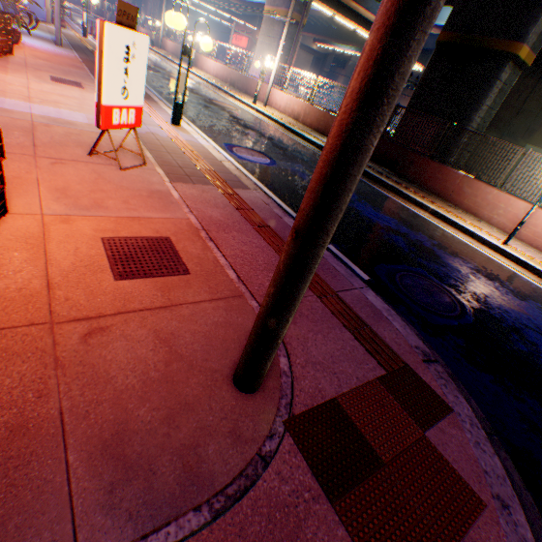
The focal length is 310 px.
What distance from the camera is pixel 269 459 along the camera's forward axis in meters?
1.81

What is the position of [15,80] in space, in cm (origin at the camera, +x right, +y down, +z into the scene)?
(-528, -394, 636)

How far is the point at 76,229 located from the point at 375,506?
10.6 feet

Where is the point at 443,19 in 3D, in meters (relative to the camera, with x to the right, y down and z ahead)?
(11.60, -16.88, 20.48)

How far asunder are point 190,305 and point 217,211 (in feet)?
6.61

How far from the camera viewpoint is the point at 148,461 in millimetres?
1614

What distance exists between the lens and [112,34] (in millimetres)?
3572

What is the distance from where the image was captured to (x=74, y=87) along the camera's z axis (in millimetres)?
7439

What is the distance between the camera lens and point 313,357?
2.59m

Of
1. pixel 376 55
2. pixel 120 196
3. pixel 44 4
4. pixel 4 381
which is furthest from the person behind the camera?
pixel 44 4

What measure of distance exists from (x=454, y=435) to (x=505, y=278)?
226 inches

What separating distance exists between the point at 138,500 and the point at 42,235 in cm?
237

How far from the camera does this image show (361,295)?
3.68 metres

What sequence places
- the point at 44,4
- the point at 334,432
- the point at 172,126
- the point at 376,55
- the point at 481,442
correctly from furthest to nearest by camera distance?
1. the point at 44,4
2. the point at 172,126
3. the point at 481,442
4. the point at 334,432
5. the point at 376,55

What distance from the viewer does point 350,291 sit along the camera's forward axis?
12.0ft

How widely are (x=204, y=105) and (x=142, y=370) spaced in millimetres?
13163

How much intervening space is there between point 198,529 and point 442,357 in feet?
10.2

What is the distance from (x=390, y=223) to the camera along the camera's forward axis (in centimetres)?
732

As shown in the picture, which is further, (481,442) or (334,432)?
(481,442)

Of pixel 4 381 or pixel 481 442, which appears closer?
pixel 4 381

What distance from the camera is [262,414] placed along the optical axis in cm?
203

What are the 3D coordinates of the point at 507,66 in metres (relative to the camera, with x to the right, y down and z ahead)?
(8.16, -7.06, 10.53)

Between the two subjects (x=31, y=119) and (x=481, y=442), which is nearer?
(x=481, y=442)
